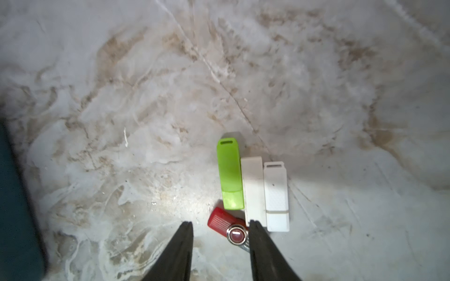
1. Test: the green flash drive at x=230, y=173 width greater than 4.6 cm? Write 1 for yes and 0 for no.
0
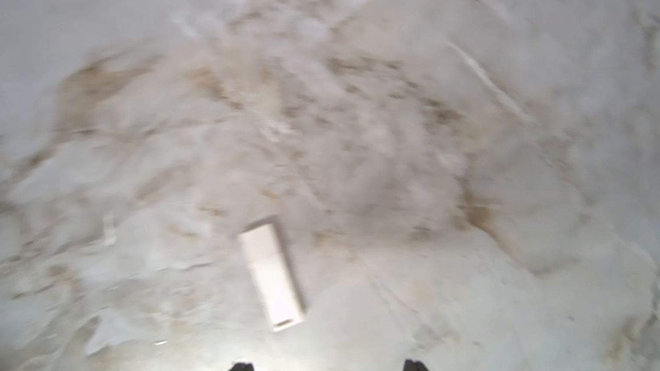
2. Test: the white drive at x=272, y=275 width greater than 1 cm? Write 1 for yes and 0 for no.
1
